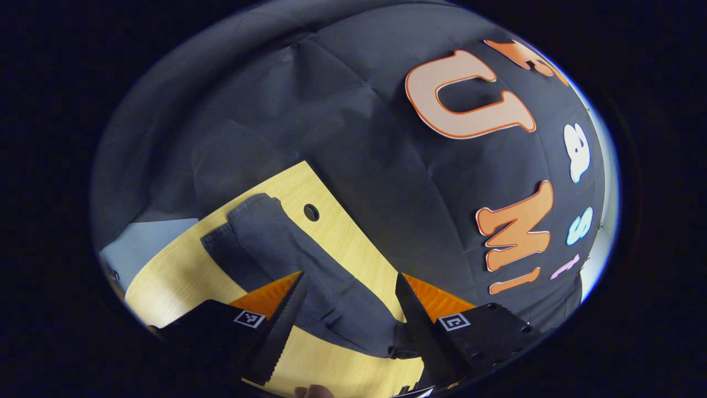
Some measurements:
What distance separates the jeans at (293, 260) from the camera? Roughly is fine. 0.35m, roughly.
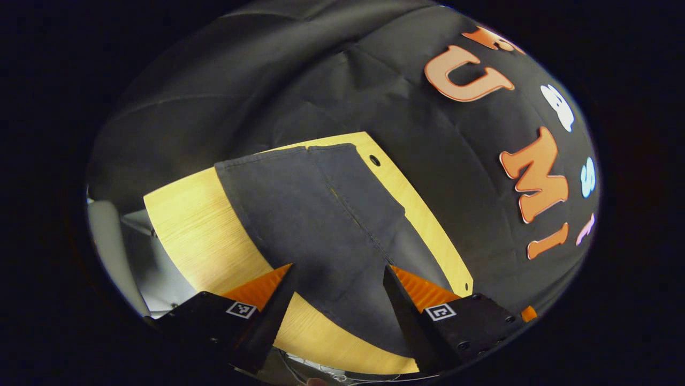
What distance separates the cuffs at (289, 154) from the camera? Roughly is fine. 0.38m, roughly.
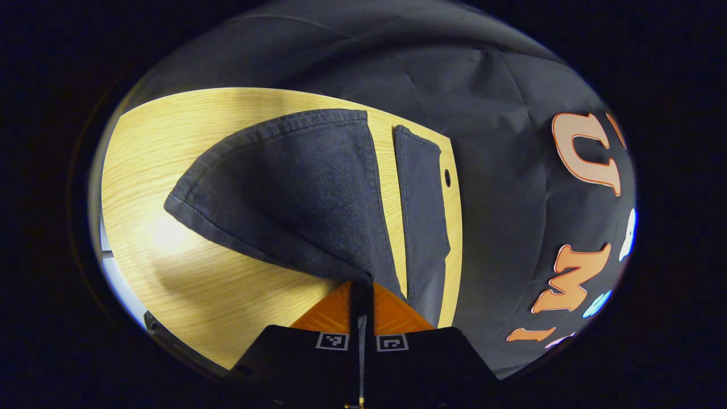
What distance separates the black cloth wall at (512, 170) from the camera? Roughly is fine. 0.47m, roughly.
